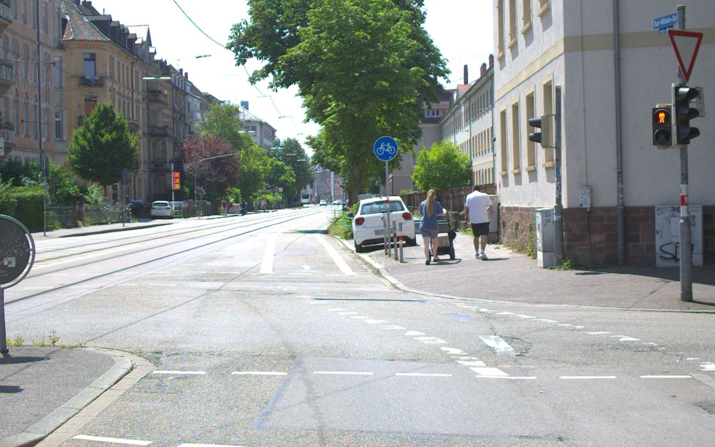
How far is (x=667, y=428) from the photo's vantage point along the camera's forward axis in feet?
29.1

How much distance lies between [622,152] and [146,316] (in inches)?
397

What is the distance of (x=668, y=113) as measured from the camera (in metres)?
22.7

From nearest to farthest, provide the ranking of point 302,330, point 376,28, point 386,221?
point 302,330
point 386,221
point 376,28

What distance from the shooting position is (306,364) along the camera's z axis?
11.8 m

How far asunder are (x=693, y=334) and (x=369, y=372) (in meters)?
4.48

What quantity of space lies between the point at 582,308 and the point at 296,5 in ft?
142

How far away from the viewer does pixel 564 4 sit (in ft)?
79.5

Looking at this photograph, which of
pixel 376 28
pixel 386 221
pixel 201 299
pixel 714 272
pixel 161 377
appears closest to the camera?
pixel 161 377

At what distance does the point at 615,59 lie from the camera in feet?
75.3

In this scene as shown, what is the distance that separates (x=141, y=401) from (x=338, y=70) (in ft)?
141

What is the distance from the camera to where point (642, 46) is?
22800 millimetres

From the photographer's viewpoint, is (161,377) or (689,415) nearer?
(689,415)

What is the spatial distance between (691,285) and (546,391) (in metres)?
10.4

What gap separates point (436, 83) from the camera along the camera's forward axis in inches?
2309

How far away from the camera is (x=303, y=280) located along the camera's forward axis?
2415cm

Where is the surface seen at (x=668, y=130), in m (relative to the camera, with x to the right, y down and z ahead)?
(5.43, -1.61, 22.69)

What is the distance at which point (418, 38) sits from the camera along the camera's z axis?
58779 millimetres

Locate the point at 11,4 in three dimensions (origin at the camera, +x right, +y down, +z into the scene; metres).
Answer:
(-20.69, -12.99, 77.50)

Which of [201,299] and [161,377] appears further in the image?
[201,299]

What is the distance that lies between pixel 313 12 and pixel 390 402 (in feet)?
166

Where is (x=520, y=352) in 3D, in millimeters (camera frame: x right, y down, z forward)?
(1637, 1288, 13025)

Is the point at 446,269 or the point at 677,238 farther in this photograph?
the point at 446,269
